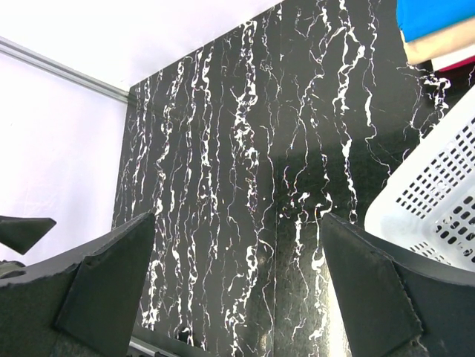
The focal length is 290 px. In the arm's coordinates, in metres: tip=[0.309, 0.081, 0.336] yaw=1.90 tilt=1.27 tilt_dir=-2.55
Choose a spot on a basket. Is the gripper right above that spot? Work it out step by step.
Basket: at (423, 212)
Going straight down, the gripper lands at: (393, 251)
Offset right in the picture ~ 0.048 m
Offset up in the picture ~ 0.041 m
Picture right, in the arm's axes = (cos(yaw), sin(yaw)) = (cos(1.90), sin(1.90)) = (-0.323, 0.946)
Picture up, in the arm's axes = (-sin(yaw), cos(yaw)) = (-0.946, -0.323)
Move = offset right * picture right + offset up * picture up = 0.048 * (-0.323, 0.946) + 0.041 * (-0.946, -0.323) = (-0.054, 0.032) m
New position = tip + move = (0.309, 0.081) + (-0.054, 0.032) = (0.255, 0.113) m
Length of the move = sqrt((-0.054)**2 + 0.032**2) = 0.063 m
Lined up (within 0.02 m)? 0.063 >= 0.02, so no
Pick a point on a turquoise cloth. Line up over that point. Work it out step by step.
Turquoise cloth: at (421, 18)
Going straight down, the gripper lands at: (393, 251)
Offset right in the picture ~ 0.092 m
Offset up in the picture ~ 0.236 m
Picture right, in the arm's axes = (cos(yaw), sin(yaw)) = (cos(1.90), sin(1.90)) = (-0.323, 0.946)
Picture up, in the arm's axes = (-sin(yaw), cos(yaw)) = (-0.946, -0.323)
Move = offset right * picture right + offset up * picture up = 0.092 * (-0.323, 0.946) + 0.236 * (-0.946, -0.323) = (-0.253, 0.011) m
New position = tip + move = (0.309, 0.081) + (-0.253, 0.011) = (0.056, 0.092) m
Length of the move = sqrt((-0.253)**2 + 0.011**2) = 0.253 m
Lined up already (within 0.02 m)? 0.253 >= 0.02, so no
